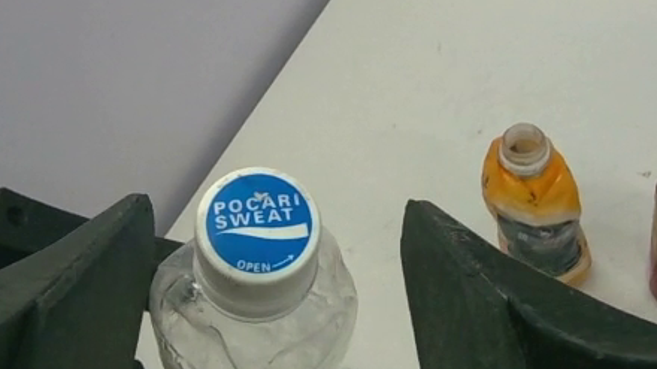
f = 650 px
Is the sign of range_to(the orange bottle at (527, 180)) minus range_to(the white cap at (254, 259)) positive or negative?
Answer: positive
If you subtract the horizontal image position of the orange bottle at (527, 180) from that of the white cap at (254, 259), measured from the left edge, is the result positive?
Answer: no
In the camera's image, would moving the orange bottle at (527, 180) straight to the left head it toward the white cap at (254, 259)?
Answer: yes
